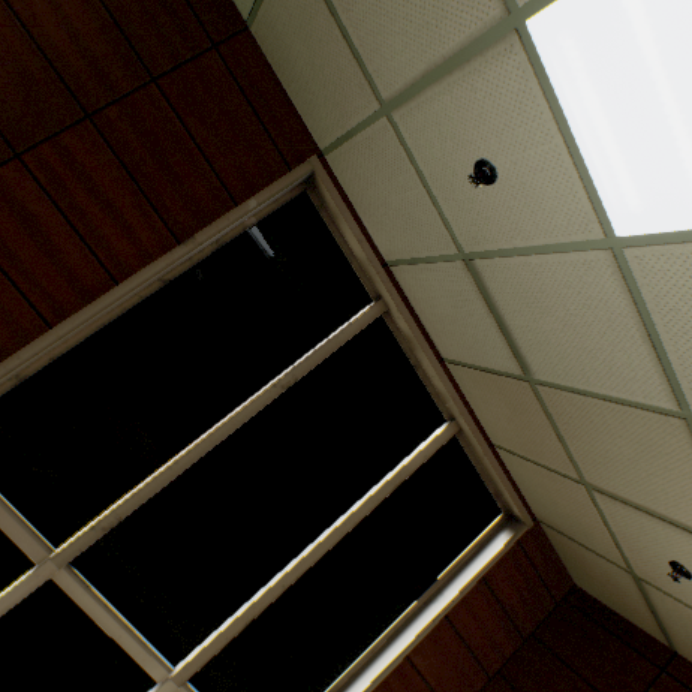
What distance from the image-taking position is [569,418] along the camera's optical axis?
3.32 m

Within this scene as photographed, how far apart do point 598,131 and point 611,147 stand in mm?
81

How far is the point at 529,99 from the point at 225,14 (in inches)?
94.1

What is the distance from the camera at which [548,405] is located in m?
3.42

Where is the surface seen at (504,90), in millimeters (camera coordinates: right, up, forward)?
(666, 1097, 2063)

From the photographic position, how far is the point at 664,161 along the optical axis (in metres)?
1.77

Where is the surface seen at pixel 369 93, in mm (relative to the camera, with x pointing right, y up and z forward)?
(125, 1468, 2737)

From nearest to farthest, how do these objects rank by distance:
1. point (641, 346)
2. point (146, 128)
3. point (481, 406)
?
point (641, 346) → point (146, 128) → point (481, 406)

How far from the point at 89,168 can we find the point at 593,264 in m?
3.01

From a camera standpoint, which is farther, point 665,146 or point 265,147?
point 265,147

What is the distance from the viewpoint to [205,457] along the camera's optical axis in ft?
12.1

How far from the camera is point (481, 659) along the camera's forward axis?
16.1ft

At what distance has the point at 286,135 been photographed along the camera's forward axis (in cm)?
349

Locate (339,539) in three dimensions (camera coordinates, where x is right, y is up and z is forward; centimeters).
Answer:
(-8, -166, 421)

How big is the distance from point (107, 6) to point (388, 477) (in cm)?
414

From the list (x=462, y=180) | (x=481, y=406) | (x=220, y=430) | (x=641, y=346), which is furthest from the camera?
(x=481, y=406)

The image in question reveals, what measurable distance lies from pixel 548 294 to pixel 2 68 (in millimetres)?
3491

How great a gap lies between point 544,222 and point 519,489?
3.24m

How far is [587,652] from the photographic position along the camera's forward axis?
15.6 ft

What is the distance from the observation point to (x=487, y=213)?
2.64m

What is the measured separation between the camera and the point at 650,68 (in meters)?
1.61

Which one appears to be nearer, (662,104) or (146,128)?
(662,104)

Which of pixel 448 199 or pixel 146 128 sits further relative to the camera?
pixel 146 128
